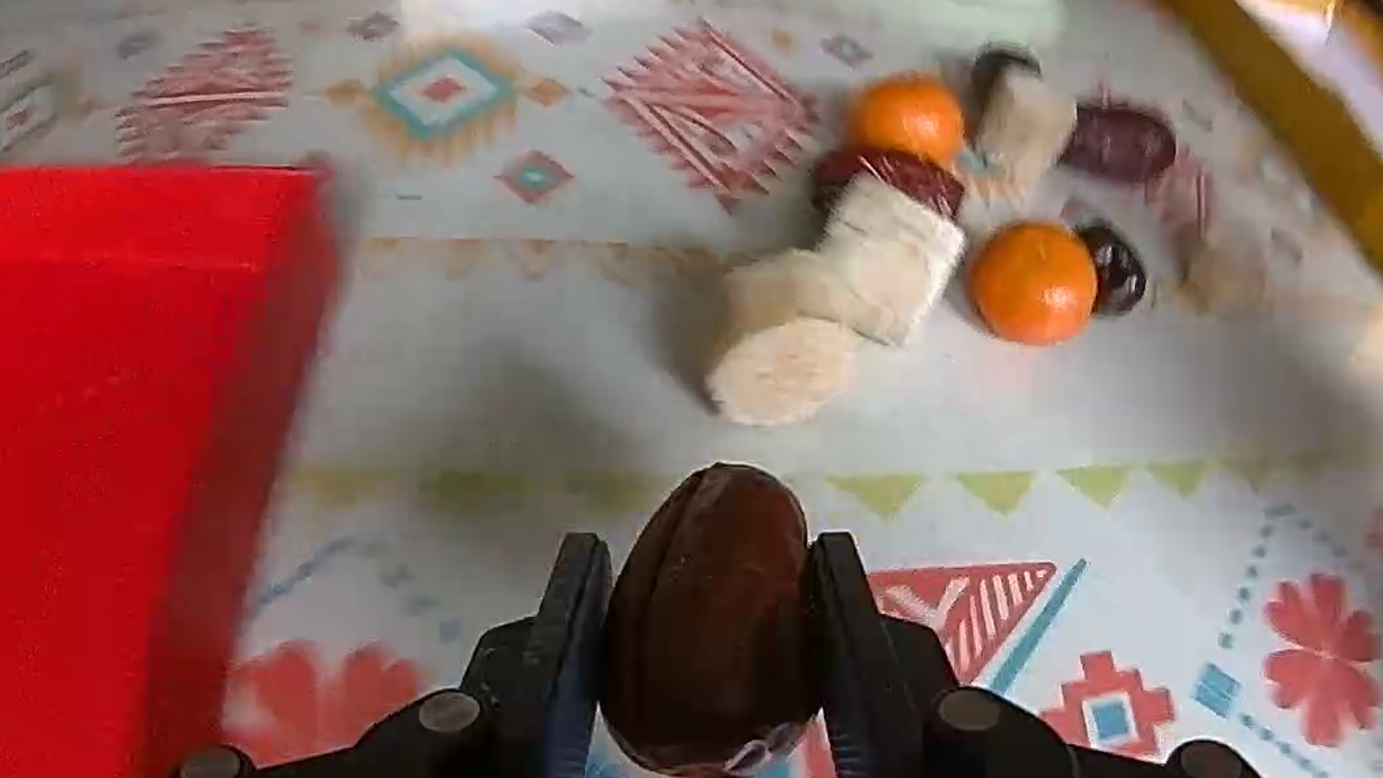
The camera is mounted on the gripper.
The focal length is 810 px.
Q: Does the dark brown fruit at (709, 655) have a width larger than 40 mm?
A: no
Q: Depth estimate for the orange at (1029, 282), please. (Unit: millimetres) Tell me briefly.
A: The orange at (1029, 282) is at a depth of 197 mm.
